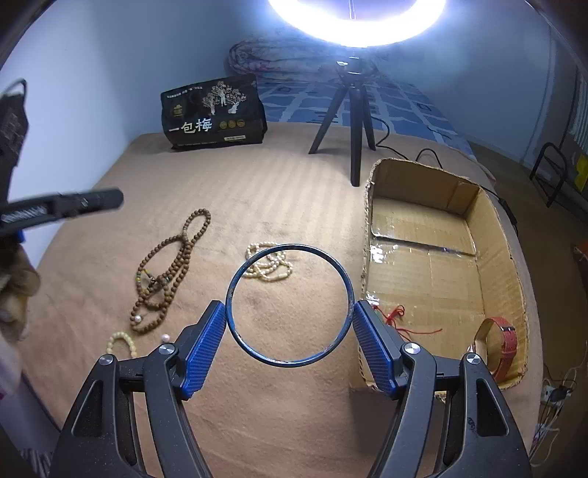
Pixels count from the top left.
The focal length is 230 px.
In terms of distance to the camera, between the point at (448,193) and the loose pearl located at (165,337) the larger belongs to the point at (448,193).
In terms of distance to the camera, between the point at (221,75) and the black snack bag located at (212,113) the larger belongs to the point at (221,75).
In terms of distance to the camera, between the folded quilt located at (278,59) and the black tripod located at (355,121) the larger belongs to the folded quilt.
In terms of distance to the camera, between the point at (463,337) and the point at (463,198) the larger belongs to the point at (463,198).
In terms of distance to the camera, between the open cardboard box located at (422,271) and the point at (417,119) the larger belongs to the point at (417,119).
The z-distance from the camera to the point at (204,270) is 9.9 inches.
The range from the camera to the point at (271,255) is 10.2 inches.
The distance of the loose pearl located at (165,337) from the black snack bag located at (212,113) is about 16.6 inches.
